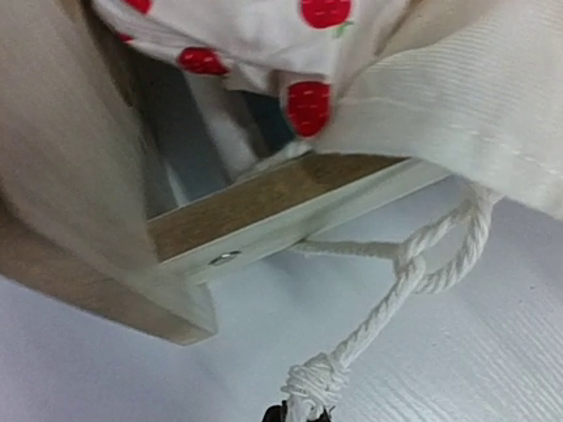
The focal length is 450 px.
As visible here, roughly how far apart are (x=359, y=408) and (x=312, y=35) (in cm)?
14.5

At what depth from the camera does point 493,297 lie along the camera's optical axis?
0.629 feet

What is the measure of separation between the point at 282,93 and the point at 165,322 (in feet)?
0.227

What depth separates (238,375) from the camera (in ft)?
0.581

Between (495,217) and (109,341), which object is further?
(495,217)

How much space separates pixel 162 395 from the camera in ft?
0.565

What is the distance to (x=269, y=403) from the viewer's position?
6.80 inches

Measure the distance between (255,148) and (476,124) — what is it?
74 mm

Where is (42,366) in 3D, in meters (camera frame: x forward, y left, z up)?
(0.173, 0.108, -0.070)

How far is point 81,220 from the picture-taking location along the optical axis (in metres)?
0.074

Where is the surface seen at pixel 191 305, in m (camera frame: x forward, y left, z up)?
(0.138, 0.029, -0.030)

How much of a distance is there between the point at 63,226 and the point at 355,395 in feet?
0.483

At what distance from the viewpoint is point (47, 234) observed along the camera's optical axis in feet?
0.193

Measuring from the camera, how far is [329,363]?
0.093m

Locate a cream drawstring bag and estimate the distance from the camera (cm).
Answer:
[510,60], 8.4 cm

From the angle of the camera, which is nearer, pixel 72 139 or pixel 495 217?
pixel 72 139

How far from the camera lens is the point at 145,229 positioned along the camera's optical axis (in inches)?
4.57

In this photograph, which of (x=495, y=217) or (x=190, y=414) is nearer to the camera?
(x=190, y=414)
